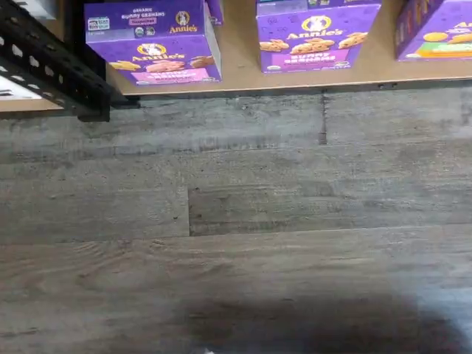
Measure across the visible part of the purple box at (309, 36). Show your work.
Actual size ~ 13.8 cm
Endpoints: (259, 36), (366, 36)
Size in pixels = 366 - 259 = 107 px
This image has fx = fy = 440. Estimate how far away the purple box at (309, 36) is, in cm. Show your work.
Depth = focal length * actual size / size in pixels = 440 * 13.8 / 107 = 56.7 cm
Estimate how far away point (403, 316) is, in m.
0.715
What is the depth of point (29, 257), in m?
0.775
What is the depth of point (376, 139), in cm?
74.5
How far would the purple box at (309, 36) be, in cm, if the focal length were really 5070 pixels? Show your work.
Depth = focal length * actual size / size in pixels = 5070 * 13.8 / 107 = 653.9 cm
